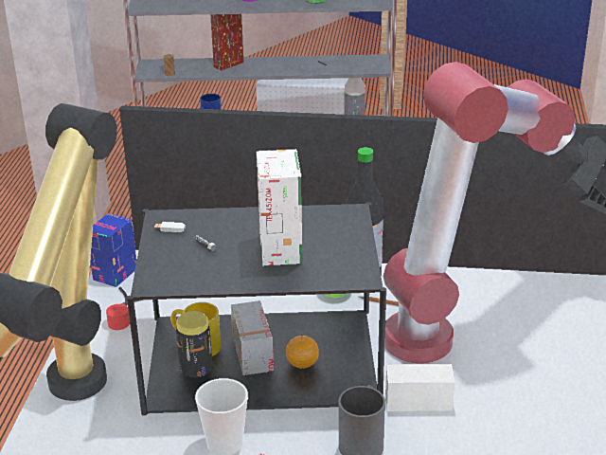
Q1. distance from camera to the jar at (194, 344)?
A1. 190 cm

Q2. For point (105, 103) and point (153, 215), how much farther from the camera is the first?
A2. 273 cm

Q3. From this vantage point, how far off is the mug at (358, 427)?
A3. 172 cm

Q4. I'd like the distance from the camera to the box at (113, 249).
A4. 216 cm

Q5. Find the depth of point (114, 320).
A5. 207 cm

